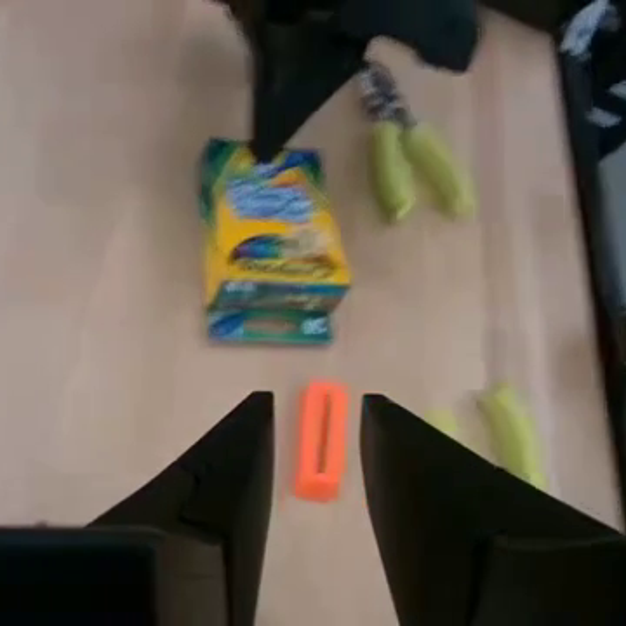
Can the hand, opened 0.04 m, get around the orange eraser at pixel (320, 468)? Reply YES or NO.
YES.
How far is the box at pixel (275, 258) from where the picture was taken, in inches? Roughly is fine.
11 in.
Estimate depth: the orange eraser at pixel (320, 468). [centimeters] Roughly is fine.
28 cm.
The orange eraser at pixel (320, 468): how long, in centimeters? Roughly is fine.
6 cm.
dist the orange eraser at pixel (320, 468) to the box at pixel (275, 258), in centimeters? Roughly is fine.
11 cm.
